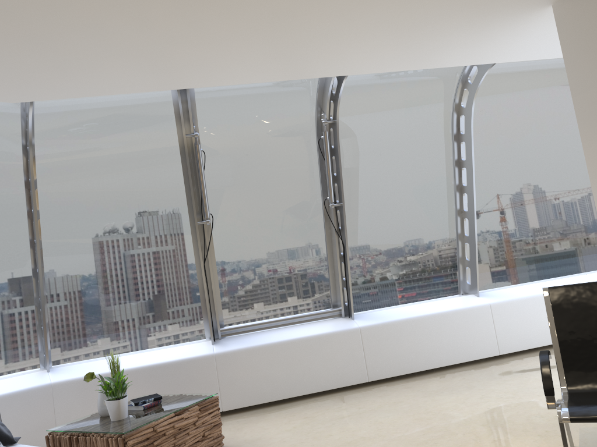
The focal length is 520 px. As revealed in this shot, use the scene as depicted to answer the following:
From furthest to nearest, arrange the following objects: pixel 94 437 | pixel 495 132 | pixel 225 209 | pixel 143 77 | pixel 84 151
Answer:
pixel 495 132, pixel 225 209, pixel 84 151, pixel 143 77, pixel 94 437

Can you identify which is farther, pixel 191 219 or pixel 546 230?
pixel 546 230

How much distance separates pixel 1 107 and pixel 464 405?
4754 millimetres

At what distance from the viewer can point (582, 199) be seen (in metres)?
6.47

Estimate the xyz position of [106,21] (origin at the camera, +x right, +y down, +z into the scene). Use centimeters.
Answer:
(-112, -118, 301)

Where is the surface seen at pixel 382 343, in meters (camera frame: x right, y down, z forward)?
(0.90, 1.28, 5.52)

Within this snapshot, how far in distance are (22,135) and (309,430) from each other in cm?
375

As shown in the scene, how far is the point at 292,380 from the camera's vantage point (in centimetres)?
530

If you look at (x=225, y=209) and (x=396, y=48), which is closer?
(x=396, y=48)

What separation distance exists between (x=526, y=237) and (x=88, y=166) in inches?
201

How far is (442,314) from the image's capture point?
5.68 meters

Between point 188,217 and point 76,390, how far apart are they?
199cm

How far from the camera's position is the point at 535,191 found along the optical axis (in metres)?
6.31

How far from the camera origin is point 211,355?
520 cm

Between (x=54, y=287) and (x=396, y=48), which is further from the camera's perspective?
(x=54, y=287)

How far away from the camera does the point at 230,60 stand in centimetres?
380

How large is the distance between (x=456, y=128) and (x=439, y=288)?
6.27ft

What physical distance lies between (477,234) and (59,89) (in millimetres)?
4737

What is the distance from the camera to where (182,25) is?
3199mm

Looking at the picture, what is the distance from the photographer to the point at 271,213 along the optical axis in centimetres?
565

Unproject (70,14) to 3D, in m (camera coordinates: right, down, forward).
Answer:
(-1.28, -1.17, 2.89)

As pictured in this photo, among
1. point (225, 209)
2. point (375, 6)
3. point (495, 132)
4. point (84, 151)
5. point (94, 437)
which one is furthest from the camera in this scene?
point (495, 132)

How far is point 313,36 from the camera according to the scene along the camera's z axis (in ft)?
11.9
